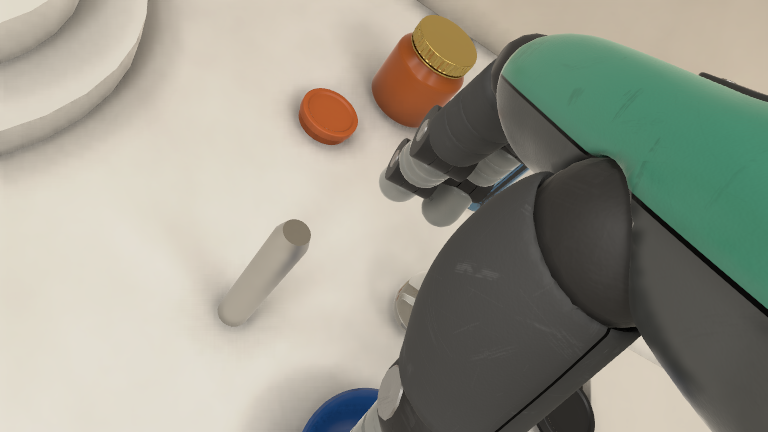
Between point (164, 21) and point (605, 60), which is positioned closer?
point (605, 60)

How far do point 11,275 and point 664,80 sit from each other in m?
0.40

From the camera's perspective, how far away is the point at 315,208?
52.0 centimetres

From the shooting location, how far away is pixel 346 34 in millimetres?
672

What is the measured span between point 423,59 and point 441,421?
0.51m

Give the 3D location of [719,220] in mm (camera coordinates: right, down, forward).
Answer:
(44, 1, 74)

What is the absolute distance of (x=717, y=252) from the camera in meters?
0.07

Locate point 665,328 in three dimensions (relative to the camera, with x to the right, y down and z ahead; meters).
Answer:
(0.040, 0.016, 0.080)

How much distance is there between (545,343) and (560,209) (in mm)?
23

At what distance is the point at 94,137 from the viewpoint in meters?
0.45

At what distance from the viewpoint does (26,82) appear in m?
0.41

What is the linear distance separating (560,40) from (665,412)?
1.934ft

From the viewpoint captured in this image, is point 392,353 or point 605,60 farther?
point 392,353

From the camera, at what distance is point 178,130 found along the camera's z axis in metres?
0.49

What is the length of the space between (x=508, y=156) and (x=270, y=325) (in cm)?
27.6

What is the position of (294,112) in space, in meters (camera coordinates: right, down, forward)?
(-0.090, -0.104, 0.567)

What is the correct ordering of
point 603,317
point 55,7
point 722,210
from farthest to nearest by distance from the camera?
point 55,7, point 603,317, point 722,210

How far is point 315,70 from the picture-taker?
2.013 ft

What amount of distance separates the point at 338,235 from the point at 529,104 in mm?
400

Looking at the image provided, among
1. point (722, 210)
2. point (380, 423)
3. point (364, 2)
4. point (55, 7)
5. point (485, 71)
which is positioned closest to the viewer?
point (722, 210)

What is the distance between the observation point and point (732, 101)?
8.9cm

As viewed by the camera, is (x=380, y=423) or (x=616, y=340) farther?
(x=380, y=423)

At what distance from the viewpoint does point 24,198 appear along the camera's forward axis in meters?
0.40
